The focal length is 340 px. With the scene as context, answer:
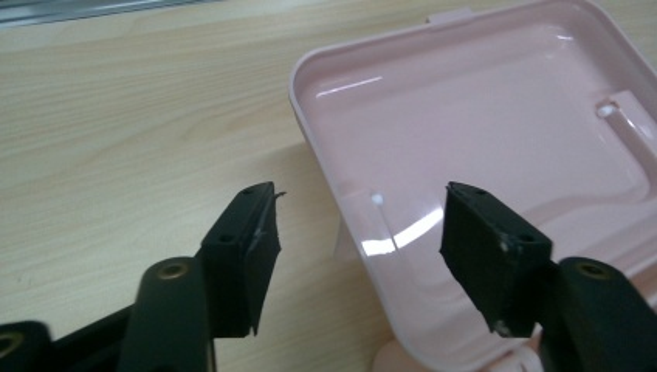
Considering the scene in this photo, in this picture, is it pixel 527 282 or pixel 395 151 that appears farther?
pixel 395 151

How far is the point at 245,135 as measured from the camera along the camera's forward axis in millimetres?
258

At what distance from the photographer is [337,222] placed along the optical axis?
257 millimetres

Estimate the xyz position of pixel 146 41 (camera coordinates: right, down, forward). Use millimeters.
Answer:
(-141, -112, 258)

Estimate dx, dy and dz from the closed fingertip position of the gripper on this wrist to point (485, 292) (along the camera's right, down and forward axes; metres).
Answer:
(0.027, 0.017, -0.035)

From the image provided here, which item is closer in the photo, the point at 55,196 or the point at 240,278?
the point at 240,278

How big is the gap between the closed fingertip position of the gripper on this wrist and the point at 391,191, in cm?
9.4

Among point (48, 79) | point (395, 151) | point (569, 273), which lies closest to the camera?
point (569, 273)

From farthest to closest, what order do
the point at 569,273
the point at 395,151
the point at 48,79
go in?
the point at 48,79 > the point at 395,151 > the point at 569,273

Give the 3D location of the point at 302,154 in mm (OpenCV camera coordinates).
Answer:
(-20, -25, 264)

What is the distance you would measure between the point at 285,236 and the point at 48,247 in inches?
5.96

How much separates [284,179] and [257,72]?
0.091m

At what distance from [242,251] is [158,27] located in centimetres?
26.4

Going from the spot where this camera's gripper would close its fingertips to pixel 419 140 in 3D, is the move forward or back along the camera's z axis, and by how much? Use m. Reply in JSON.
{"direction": "forward", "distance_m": 0.102}

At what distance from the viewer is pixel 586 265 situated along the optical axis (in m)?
0.064

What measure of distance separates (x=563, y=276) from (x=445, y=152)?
163 mm

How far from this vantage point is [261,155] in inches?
10.10

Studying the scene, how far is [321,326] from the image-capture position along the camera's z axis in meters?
0.238

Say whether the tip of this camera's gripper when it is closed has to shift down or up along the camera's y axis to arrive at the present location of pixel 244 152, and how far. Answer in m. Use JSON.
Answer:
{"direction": "up", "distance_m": 0.033}

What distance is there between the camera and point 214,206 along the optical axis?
241 mm

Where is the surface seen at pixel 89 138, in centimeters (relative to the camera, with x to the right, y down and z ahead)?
(-16.7, -3.3, 23.3)

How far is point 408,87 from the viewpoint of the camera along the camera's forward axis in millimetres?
222

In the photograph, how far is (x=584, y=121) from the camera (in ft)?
0.773

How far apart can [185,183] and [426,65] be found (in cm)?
18.8

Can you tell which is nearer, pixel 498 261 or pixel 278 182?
pixel 498 261

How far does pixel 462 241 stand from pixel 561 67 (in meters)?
0.231

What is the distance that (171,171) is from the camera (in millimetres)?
240
